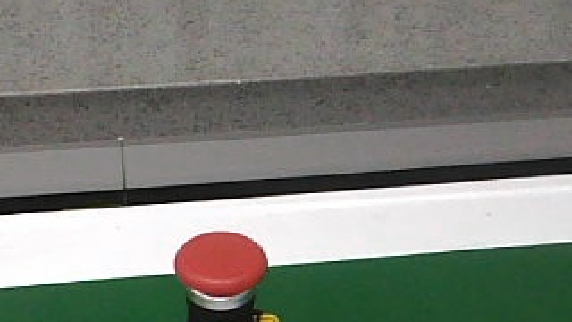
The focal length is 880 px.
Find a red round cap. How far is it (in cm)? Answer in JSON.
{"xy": [218, 262], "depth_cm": 35.4}
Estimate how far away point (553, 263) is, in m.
0.461
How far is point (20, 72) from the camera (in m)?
0.599
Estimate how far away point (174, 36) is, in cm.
63.7
